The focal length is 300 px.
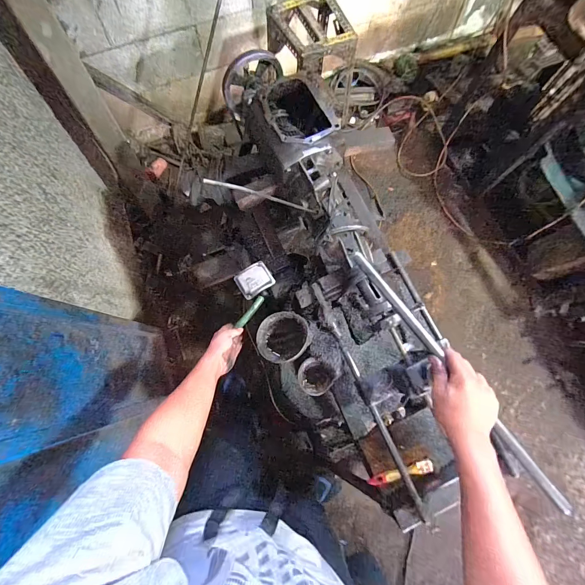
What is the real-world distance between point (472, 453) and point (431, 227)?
1303mm

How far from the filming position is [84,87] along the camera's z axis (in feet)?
3.227

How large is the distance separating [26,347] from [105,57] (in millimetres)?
1174

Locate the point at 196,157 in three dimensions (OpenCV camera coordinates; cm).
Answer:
(-50.6, -70.9, 155.0)

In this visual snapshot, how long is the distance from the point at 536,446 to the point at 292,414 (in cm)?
102.5

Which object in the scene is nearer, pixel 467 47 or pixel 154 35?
pixel 154 35

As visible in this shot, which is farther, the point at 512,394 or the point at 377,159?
the point at 377,159

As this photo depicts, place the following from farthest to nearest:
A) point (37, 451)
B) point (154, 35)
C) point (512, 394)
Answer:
1. point (512, 394)
2. point (154, 35)
3. point (37, 451)

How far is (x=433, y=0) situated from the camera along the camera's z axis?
1.516 metres

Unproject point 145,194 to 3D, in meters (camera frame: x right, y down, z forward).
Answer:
(-0.702, -0.469, 1.410)

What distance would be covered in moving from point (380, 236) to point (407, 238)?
72.3 cm

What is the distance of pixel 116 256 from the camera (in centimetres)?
121.4

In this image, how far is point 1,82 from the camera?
0.821 metres

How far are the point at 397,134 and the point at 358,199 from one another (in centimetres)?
102.2

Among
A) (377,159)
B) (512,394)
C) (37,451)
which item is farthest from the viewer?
(377,159)

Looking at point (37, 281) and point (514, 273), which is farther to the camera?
point (514, 273)

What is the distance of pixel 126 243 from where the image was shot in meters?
1.365

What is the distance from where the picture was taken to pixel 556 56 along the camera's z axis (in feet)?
4.169

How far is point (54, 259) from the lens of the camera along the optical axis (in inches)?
33.33

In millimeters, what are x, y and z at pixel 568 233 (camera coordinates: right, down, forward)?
(1102, -241, 1237)

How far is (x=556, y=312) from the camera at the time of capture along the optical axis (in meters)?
1.331

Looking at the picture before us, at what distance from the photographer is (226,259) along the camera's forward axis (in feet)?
4.116

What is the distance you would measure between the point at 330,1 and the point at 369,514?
6.585 feet
